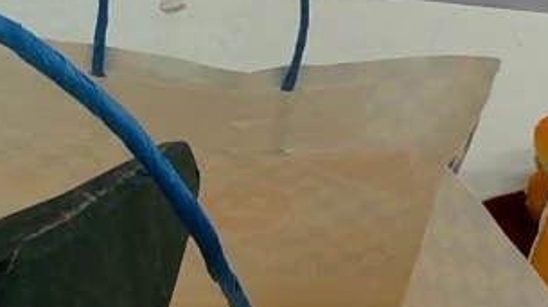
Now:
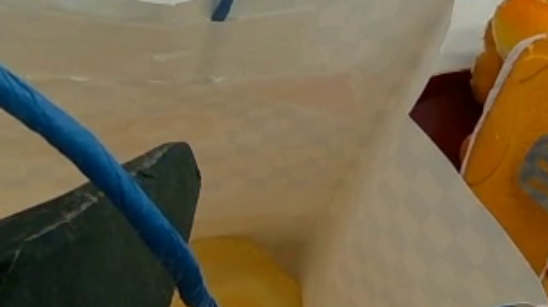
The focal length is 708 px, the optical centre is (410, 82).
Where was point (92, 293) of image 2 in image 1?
on the gripper
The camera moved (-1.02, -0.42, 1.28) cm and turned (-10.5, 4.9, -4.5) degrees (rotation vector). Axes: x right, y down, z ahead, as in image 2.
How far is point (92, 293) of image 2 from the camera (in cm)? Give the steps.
Same point in image 1: it moves with the camera, so can't triangulate
Depth by eye ≈ 10.1 cm
